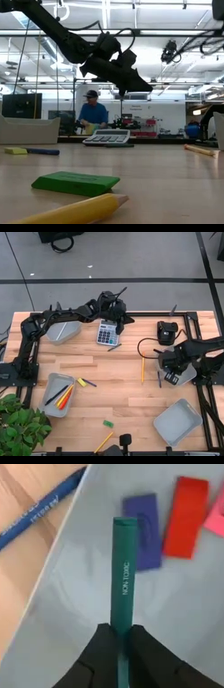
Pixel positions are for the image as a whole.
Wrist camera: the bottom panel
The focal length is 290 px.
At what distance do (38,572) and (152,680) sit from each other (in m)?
0.144

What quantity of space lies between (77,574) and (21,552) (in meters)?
0.040

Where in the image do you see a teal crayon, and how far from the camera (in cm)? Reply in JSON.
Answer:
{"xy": [123, 577], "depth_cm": 9.4}

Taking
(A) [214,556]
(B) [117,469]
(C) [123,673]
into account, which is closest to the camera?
(C) [123,673]

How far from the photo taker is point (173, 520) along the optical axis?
18.5cm

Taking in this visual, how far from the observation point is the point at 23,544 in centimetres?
19.0

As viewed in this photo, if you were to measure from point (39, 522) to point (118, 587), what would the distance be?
11.1cm

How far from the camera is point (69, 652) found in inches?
8.56

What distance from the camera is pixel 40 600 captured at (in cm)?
20.3

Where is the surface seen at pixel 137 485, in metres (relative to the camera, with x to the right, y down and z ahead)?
(0.016, -0.056, 0.182)

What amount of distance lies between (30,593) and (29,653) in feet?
0.162

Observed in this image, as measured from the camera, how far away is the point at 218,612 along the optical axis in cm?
21.1

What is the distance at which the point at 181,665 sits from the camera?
2.88 inches

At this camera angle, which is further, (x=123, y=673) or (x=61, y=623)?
(x=61, y=623)

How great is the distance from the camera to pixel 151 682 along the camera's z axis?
7.1cm

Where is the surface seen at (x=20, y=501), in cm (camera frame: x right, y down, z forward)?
(-5.8, -4.7, 18.2)

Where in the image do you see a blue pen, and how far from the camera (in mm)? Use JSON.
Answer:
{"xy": [34, 511], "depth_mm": 179}

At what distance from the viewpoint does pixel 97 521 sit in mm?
187

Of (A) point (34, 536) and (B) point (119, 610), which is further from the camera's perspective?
(A) point (34, 536)
